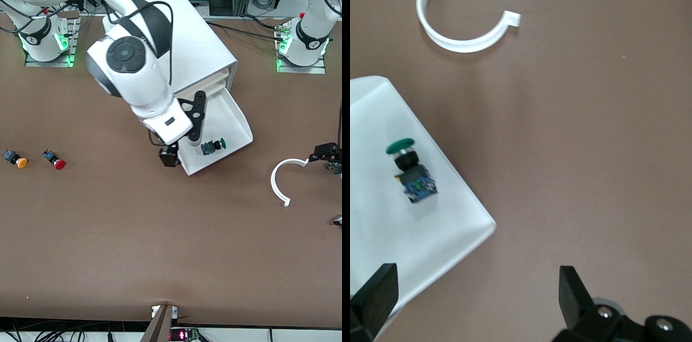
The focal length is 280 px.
Up or down relative to the camera picture to get the arm pointing at the button at (412, 175)?

Up

need to line the fingers up with the button at (412, 175), which way, left or right?

Left

How much more must the gripper move forward for its fingers to be level with the button at (412, 175)? Use cm. No need to be exact. Say it as you would aloud.

Eighteen centimetres

